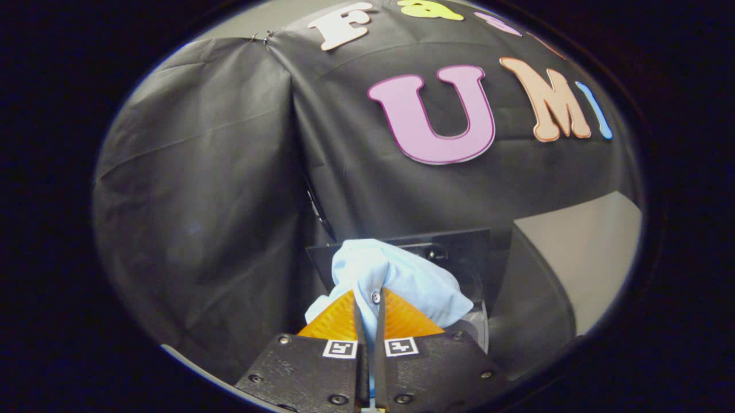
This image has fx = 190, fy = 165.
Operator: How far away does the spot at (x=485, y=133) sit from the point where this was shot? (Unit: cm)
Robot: 36.7 cm
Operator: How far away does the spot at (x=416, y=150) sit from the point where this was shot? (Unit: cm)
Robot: 45.4 cm
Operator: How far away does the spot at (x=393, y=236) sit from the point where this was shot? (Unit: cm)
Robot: 58.4 cm
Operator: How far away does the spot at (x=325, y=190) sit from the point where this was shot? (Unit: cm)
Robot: 52.6 cm
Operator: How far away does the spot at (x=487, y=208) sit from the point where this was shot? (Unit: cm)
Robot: 46.0 cm
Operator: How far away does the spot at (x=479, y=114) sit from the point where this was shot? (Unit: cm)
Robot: 34.3 cm
